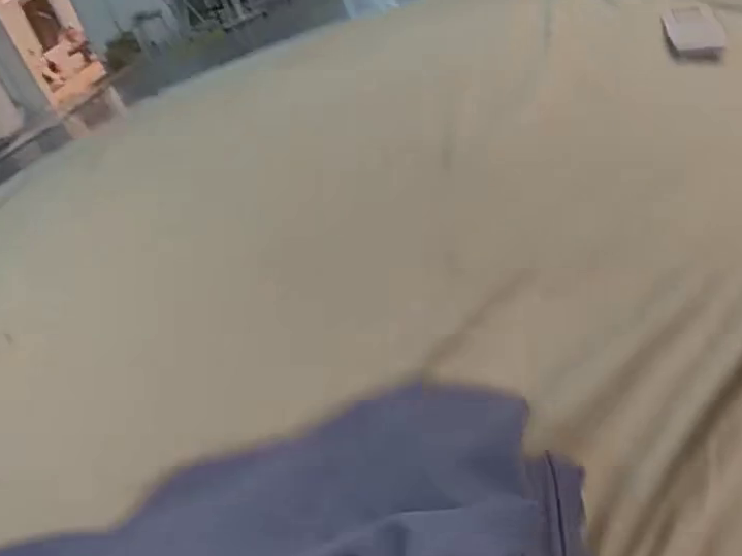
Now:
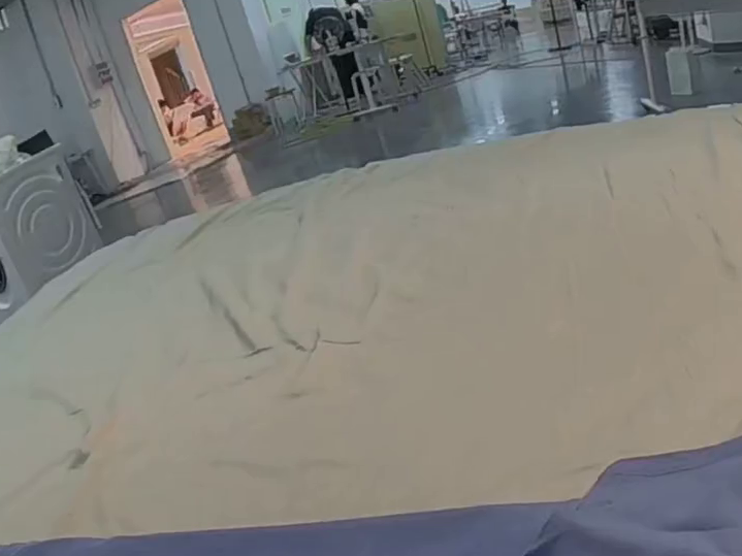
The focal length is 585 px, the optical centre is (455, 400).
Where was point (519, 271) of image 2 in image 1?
[219, 205]
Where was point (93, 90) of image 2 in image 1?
out of view
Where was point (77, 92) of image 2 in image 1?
out of view
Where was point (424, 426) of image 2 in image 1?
[63, 428]
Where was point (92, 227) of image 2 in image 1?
out of view
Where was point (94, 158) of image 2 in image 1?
out of view
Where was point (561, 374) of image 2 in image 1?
[196, 343]
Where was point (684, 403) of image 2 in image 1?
[305, 371]
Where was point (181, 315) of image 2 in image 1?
out of view
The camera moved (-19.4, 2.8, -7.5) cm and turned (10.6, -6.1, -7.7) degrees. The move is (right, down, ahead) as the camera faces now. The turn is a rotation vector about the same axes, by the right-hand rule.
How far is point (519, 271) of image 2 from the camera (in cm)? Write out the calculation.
In image 1: (219, 205)
Lens distortion: too large to triangulate
Depth ~ 57.2 cm
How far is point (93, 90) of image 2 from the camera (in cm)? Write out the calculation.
In image 1: out of view, so can't triangulate
Depth ~ 610.3 cm
